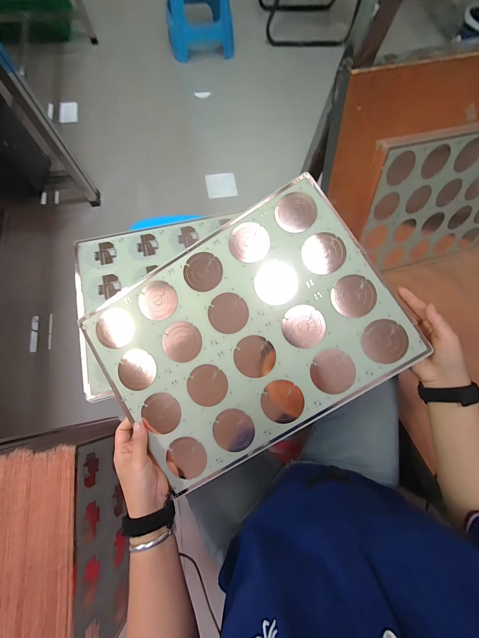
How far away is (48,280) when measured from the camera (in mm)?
1041

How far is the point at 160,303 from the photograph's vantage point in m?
0.386

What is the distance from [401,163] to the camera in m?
0.493

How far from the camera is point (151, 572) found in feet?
0.982

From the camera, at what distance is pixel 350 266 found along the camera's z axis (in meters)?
0.361

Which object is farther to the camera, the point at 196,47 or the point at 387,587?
the point at 196,47

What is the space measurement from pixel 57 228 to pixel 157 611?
1.317 m

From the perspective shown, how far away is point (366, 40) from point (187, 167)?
1.991 meters

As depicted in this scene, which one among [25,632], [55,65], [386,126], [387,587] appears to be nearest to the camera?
[387,587]

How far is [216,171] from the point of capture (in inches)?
83.09

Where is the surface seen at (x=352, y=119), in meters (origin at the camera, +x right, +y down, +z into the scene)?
(0.208, -0.368, 0.439)

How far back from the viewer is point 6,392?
0.816 meters

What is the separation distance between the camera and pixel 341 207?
547 millimetres

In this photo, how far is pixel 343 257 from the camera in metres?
0.362

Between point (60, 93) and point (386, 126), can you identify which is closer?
point (386, 126)

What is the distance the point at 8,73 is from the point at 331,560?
1217mm

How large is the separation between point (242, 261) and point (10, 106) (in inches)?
40.71

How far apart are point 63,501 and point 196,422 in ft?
0.802

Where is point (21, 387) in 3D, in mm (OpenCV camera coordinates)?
(-784, 246, 854)

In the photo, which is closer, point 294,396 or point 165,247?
point 294,396

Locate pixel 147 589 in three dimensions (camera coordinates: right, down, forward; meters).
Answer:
(-0.112, 0.332, 0.291)

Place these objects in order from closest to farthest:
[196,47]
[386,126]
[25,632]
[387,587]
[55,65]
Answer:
[387,587]
[25,632]
[386,126]
[55,65]
[196,47]

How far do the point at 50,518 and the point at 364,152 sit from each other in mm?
849
